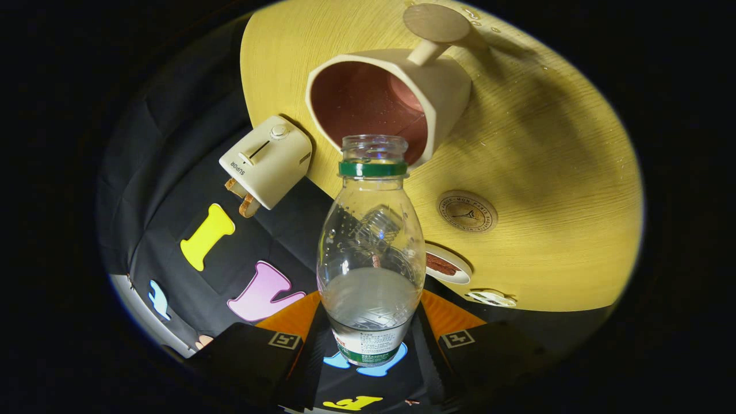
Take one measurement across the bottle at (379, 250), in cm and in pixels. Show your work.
True span ≈ 5.5 cm
Edges: (318, 250), (425, 250)
Apparent span = 425 - 318 = 107 px
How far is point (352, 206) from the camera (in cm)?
8.4
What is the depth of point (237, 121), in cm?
61.3
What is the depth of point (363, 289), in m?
0.084
